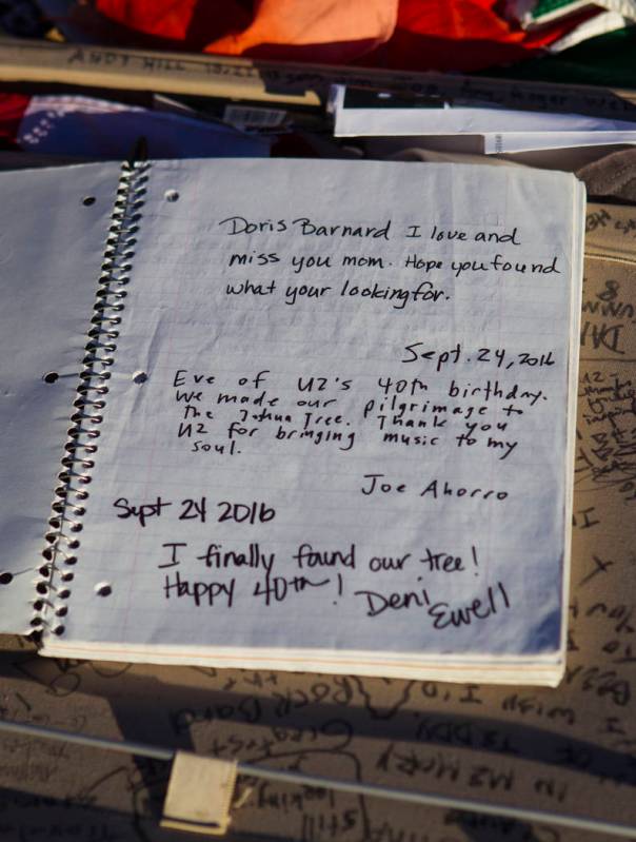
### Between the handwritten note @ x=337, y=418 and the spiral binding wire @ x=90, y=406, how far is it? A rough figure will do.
107 mm.

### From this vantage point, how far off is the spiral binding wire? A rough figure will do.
556 mm.

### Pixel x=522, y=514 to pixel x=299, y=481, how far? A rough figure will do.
93 mm.

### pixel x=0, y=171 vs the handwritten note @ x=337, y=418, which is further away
Pixel x=0, y=171.

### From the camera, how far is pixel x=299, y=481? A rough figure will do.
536 mm.

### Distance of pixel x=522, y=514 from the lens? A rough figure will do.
522 mm.

